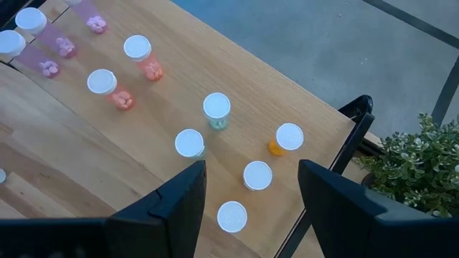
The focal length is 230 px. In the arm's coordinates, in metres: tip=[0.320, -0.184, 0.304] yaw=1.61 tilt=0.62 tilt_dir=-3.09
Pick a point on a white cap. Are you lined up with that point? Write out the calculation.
White cap: pixel (232, 215)
Going straight down, the gripper lands at: (246, 179)
Error right in the picture ≈ -0.013 m
Error up in the picture ≈ -0.031 m
Picture right, in the arm's axes = (cos(yaw), sin(yaw)) = (cos(1.61), sin(1.61)) = (-0.039, 0.999)
Picture up, in the arm's axes = (-sin(yaw), cos(yaw)) = (-0.999, -0.039)
Move = error right · picture right + error up · picture up = -0.013 · (-0.039, 0.999) + (-0.031) · (-0.999, -0.039) = (0.031, -0.012) m
Goal = tip + move = (0.320, -0.184) + (0.031, -0.012) = (0.351, -0.196) m
Length of the move = √(0.031² + (-0.012)²) = 0.033 m
Lined up (within 0.02 m)? 0.033 ≥ 0.02, so no
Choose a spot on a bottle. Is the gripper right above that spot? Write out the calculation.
Bottle: pixel (32, 21)
Going straight down, the gripper lands at: (246, 179)
Error right in the picture ≈ -0.221 m
Error up in the picture ≈ 0.159 m
Picture right, in the arm's axes = (cos(yaw), sin(yaw)) = (cos(1.61), sin(1.61)) = (-0.039, 0.999)
Picture up, in the arm's axes = (-sin(yaw), cos(yaw)) = (-0.999, -0.039)
Move = error right · picture right + error up · picture up = -0.221 · (-0.039, 0.999) + 0.159 · (-0.999, -0.039) = (-0.150, -0.227) m
Goal = tip + move = (0.320, -0.184) + (-0.150, -0.227) = (0.170, -0.411) m
Length of the move = √((-0.150)² + (-0.227)²) = 0.272 m
Lined up (within 0.02 m)? 0.272 ≥ 0.02, so no
